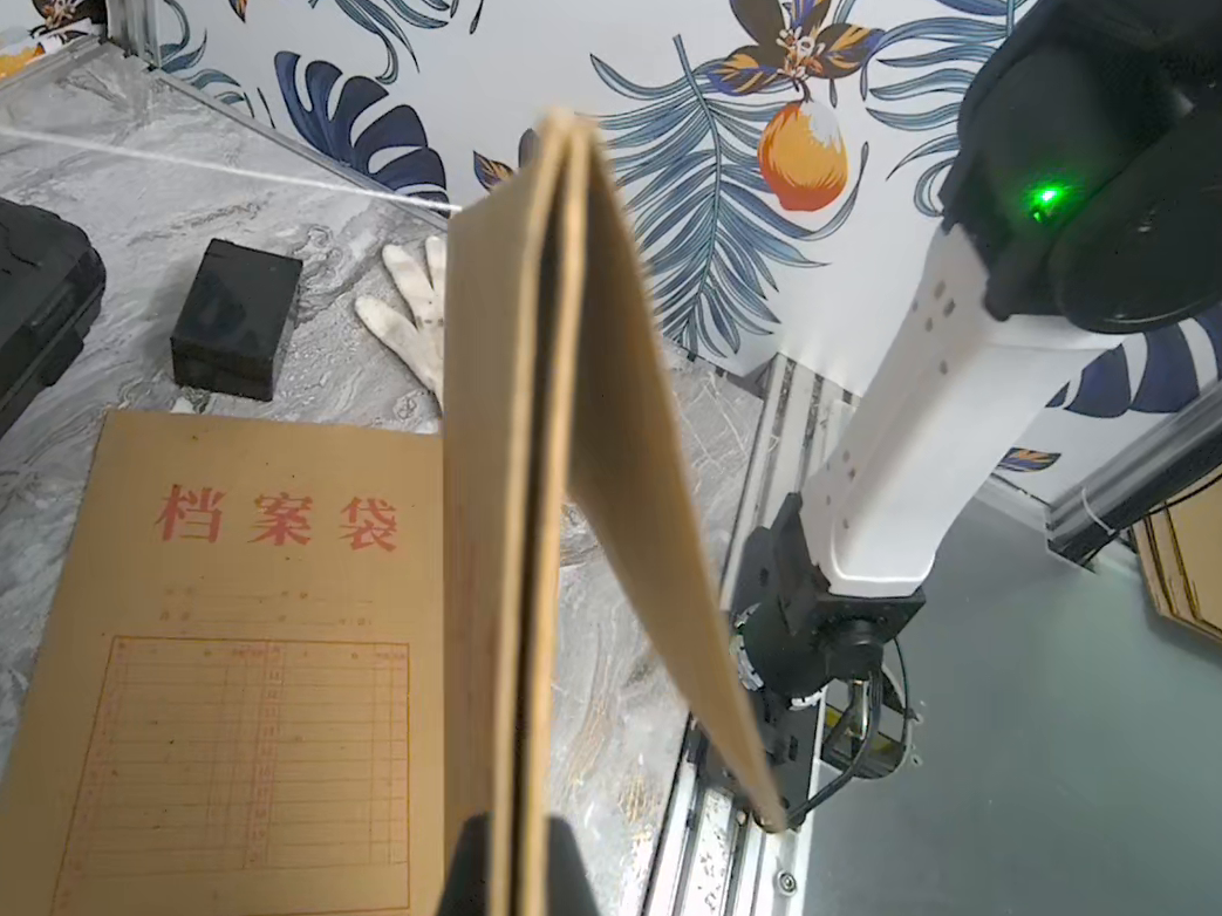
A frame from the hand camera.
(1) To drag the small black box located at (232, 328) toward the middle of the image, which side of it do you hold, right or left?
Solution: Right
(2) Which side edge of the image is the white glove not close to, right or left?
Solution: Right
